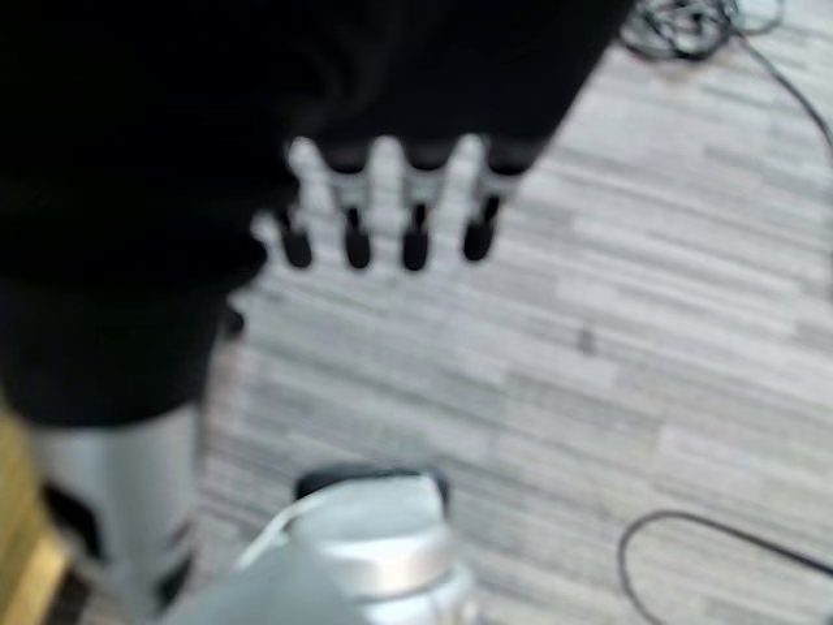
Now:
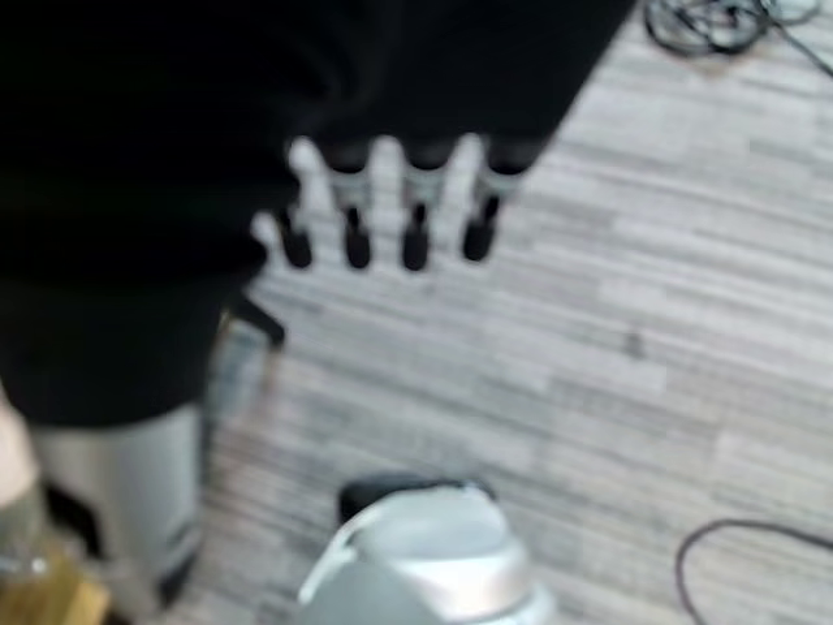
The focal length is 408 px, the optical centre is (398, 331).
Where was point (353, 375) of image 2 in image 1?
[314, 366]
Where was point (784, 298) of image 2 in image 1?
[728, 300]
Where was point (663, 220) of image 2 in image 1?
[619, 221]
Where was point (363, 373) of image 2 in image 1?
[324, 364]
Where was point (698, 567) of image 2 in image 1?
[639, 553]
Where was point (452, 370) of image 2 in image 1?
[412, 362]
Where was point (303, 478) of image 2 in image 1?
[260, 469]
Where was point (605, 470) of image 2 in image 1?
[555, 461]
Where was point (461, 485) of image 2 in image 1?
[416, 474]
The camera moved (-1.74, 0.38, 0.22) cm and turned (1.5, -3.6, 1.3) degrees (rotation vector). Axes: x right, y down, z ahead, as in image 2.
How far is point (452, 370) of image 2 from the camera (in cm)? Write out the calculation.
Same point in image 1: (412, 362)
Lens distortion: small
Without the rotation = (412, 362) rotated by (-1.5, 3.6, -1.3) degrees = (439, 372)
Disparity in x = 439 - 452 = -13 px
Pixels from centre = 439 - 398 = 41 px
Depth = (focal length * move right - pixels from centre * move ahead) / disparity = (408 * (-1.74) - 41 * 0.22) / (-13) = (-709.92 - 9.02) / (-13) = -718.94 / (-13) = 55.3 cm
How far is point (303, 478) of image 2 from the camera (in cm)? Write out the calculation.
Same point in image 1: (260, 469)
Lens distortion: small
Without the rotation = (260, 469) rotated by (-1.5, 3.6, -1.3) degrees = (290, 481)
Disparity in x = 290 - 303 = -13 px
Pixels from centre = 290 - 398 = -108 px
Depth = (focal length * move right - pixels from centre * move ahead) / disparity = (408 * (-1.74) - (-108) * 0.22) / (-13) = (-709.92 - (-23.76)) / (-13) = -686.16 / (-13) = 52.8 cm
